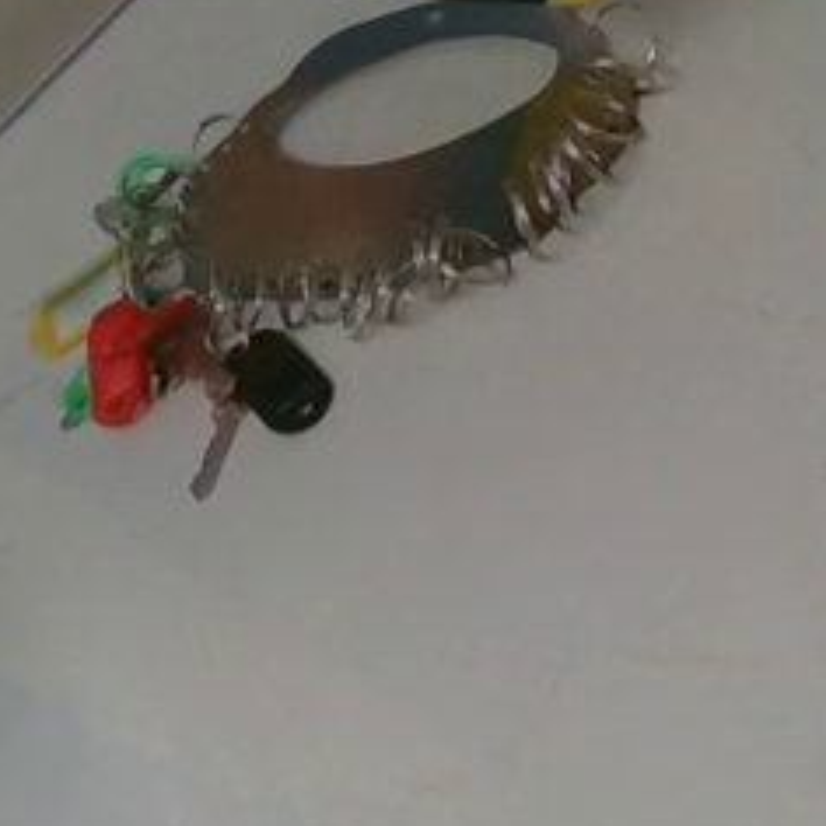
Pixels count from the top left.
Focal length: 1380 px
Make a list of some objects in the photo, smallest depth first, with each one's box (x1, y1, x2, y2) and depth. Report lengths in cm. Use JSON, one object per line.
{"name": "black car key", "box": [224, 329, 336, 434], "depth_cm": 40.1}
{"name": "red key fob", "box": [88, 298, 200, 427], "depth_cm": 43.6}

